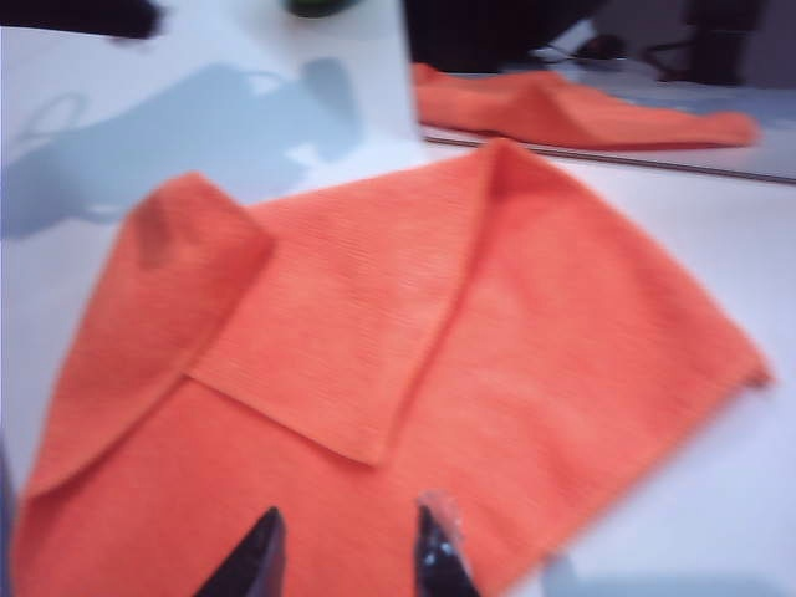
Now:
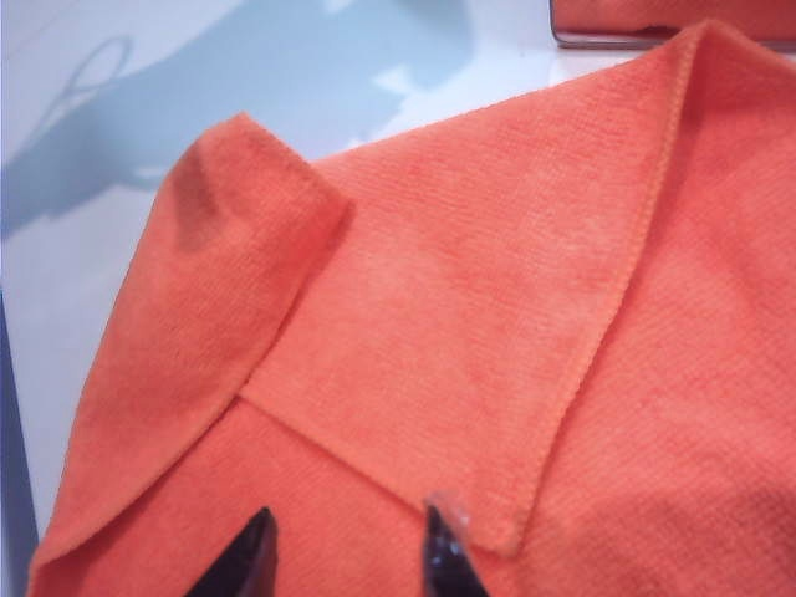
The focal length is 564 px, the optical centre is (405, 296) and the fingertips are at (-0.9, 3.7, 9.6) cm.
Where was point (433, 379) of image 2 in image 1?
[331, 360]
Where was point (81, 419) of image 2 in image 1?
[58, 393]
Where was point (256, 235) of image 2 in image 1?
[204, 257]
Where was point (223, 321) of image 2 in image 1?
[176, 319]
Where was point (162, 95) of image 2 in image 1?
[113, 146]
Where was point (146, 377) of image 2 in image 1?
[113, 360]
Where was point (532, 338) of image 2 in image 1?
[397, 331]
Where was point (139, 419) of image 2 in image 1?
[107, 392]
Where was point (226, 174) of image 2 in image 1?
[181, 212]
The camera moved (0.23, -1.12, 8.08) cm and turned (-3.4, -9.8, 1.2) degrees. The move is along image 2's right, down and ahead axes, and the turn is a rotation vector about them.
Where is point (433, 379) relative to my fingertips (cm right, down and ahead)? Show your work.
Match in image 1: (331, 360)
Lens distortion: small
With the camera's turn undone = (331, 360) rotated by (3.4, 9.8, -1.2) degrees = (429, 326)
Parallax in y = 326 - 379 = -53 px
Pixels from centre = 326 - 296 = 30 px
Depth = (focal length * move down - pixels from centre * move ahead) / parallax = (564 * (-1.12) - 30 * 8.08) / (-53) = (-631.68 - 242.4) / (-53) = -874.08 / (-53) = 16.5 cm
Right of the camera = (x - centre x) * depth / focal length = (433 - 405) * 16.5 / 564 = 0.8 cm
Down from the camera = (y - centre y) * depth / focal length = (379 - 296) * 16.5 / 564 = 2.4 cm
Offset = (right, down, depth) - fingertips = (0.8, 2.4, 16.5) - (-0.9, 3.7, 9.6) = (1.7, -1.3, 6.9) cm
Between the fingers? no
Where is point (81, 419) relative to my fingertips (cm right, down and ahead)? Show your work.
Match in image 1: (58, 393)
Lens distortion: small
With the camera's turn undone = (58, 393) rotated by (3.4, 9.8, -1.2) degrees = (183, 358)
Parallax in x = 183 - 81 = 102 px
Pixels from centre = 183 - 405 = -222 px
Depth = (focal length * move right - pixels from centre * move ahead) / parallax = (564 * 0.23 - (-222) * 8.08) / 102 = (129.72 - (-1793.76)) / 102 = 1923.48 / 102 = 18.9 cm
Right of the camera = (x - centre x) * depth / focal length = (81 - 405) * 18.9 / 564 = -10.9 cm
Down from the camera = (y - centre y) * depth / focal length = (419 - 296) * 18.9 / 564 = 4.1 cm
Offset = (right, down, depth) - fingertips = (-10.9, 4.1, 18.9) - (-0.9, 3.7, 9.6) = (-10.0, 0.4, 9.3) cm
Between the fingers? no
